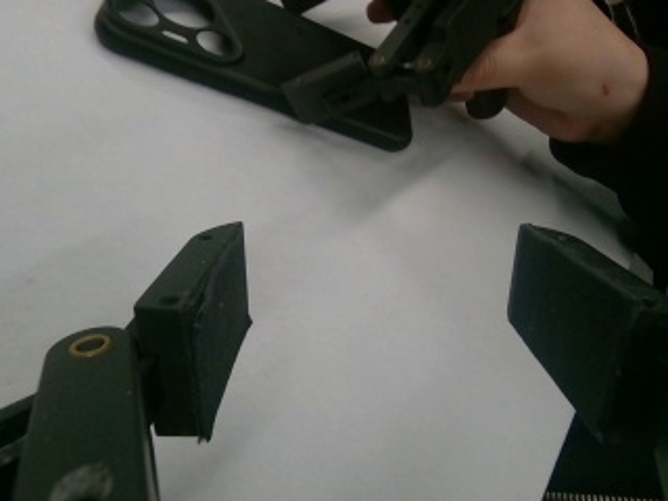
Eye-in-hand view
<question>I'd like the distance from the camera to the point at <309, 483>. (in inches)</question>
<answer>About 5.9 in.</answer>
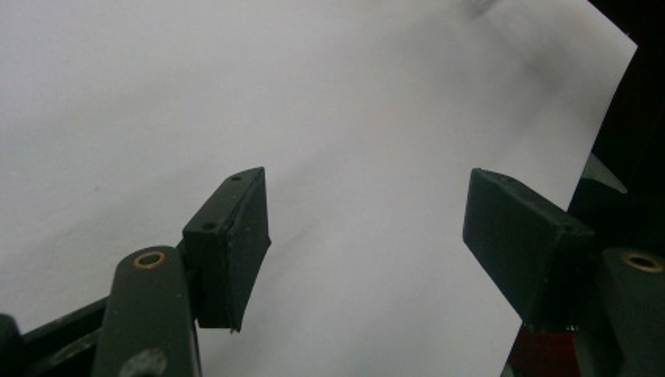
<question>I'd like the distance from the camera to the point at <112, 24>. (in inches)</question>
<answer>About 6.8 in.</answer>
